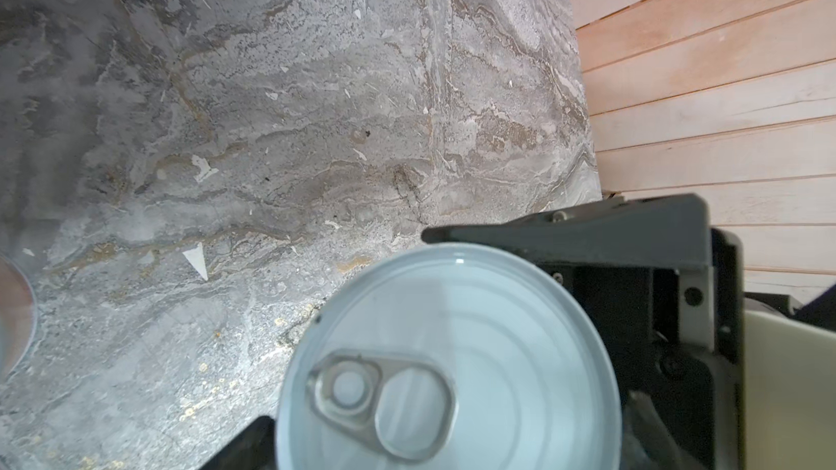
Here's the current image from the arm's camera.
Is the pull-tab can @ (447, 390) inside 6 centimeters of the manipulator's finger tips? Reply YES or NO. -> YES
